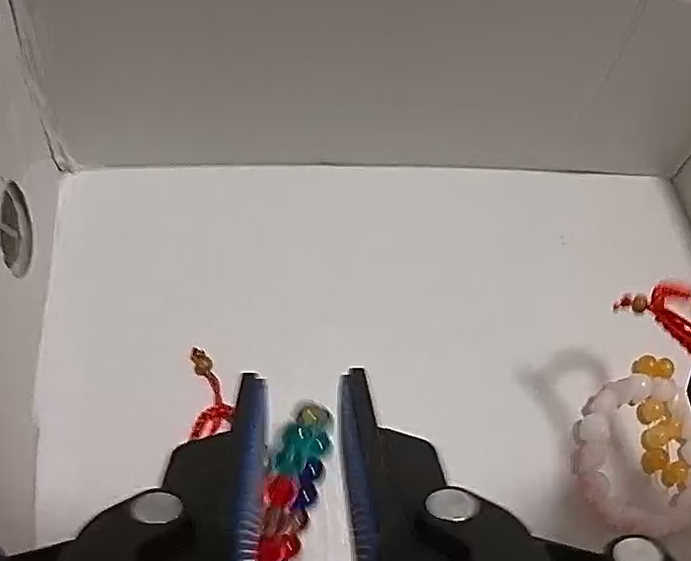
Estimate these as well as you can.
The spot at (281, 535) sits 18.6 cm from the camera.
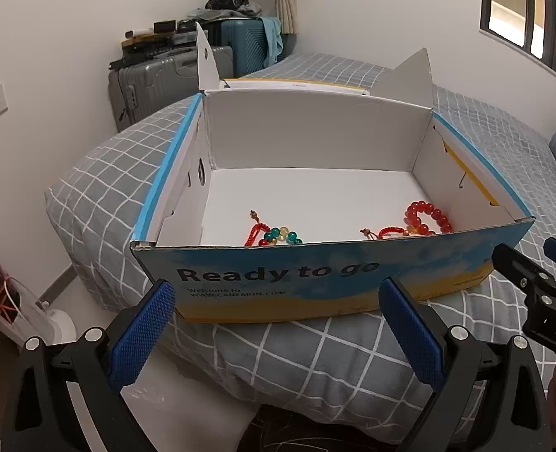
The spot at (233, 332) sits 22.1 cm from the camera.
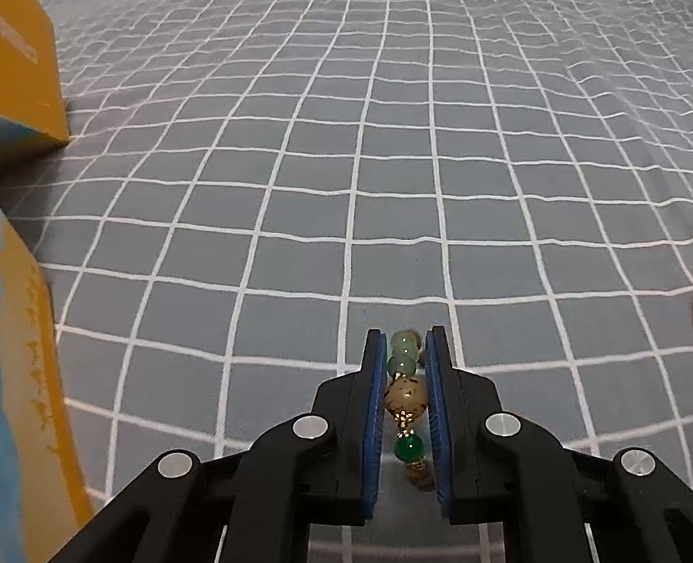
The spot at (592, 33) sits 43.3 cm from the camera.
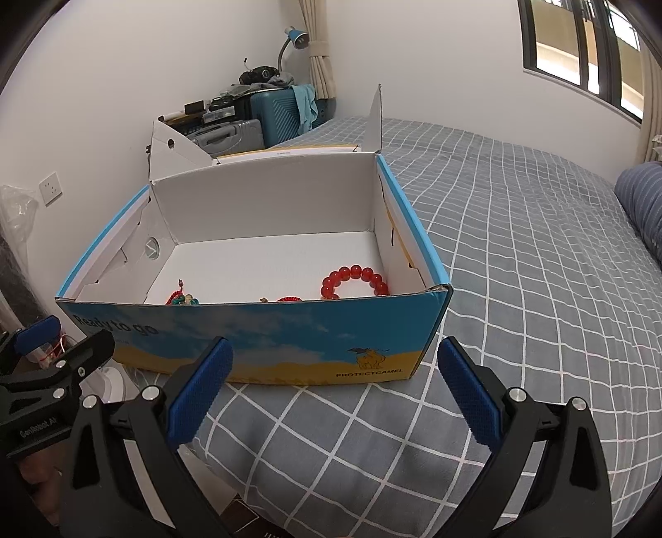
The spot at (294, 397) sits 19.1 cm from the camera.
